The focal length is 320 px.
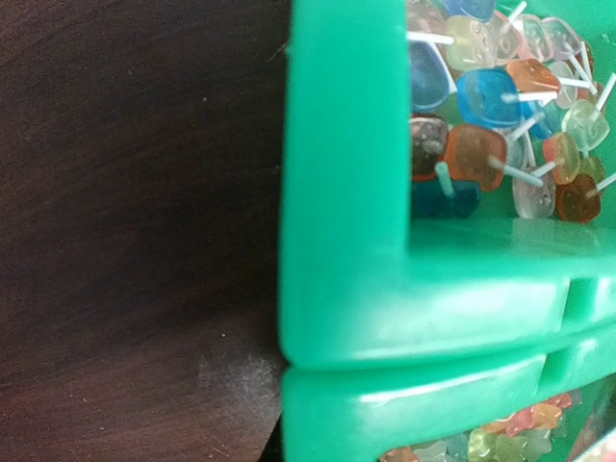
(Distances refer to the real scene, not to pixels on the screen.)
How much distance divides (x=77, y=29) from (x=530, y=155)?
0.233 meters

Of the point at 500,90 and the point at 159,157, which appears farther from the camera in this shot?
the point at 159,157

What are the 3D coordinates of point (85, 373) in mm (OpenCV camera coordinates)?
(-126, 73, 136)

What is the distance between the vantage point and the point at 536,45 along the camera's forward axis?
0.328 ft

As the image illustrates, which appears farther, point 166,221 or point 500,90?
point 166,221

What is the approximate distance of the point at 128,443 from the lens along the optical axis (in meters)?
0.144

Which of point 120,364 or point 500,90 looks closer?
point 500,90

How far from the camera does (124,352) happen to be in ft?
0.463

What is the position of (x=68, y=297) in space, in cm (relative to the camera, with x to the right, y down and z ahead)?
(-12.8, 3.0, 13.2)

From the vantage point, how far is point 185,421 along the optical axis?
0.493ft

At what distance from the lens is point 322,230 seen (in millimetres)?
46

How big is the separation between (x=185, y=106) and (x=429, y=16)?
0.115 m

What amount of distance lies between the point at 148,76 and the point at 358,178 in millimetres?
145

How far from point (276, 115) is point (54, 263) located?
13.8 cm

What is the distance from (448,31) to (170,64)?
0.127 metres

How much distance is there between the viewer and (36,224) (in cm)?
12.5

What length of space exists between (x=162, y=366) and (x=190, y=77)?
0.146m

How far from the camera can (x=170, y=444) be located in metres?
0.149

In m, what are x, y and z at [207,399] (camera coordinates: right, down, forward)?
(-0.058, 0.085, 0.152)

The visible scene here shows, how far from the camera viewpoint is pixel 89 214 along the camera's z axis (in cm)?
13.2

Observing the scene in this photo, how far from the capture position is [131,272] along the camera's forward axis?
13.9cm
